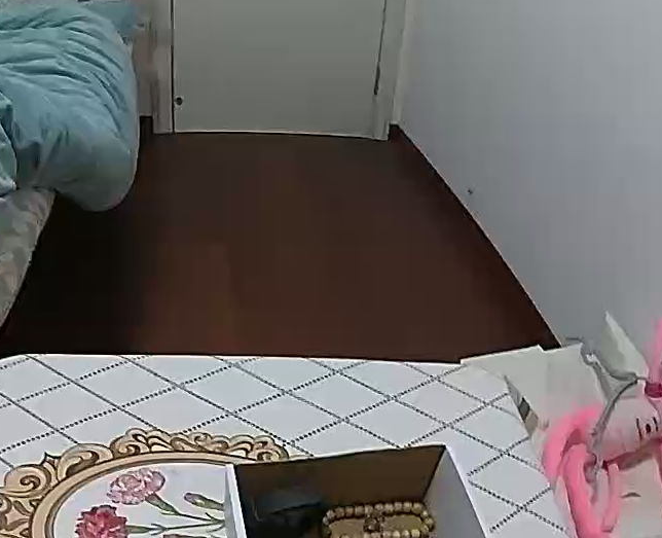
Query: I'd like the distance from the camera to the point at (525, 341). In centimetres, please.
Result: 152.4 centimetres
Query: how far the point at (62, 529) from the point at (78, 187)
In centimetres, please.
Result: 79.6 centimetres
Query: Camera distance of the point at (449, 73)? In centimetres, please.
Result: 201.0 centimetres
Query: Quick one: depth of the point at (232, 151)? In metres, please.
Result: 2.305 metres
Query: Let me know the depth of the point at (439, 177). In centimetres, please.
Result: 215.2 centimetres
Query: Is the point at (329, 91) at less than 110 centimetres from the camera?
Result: nope
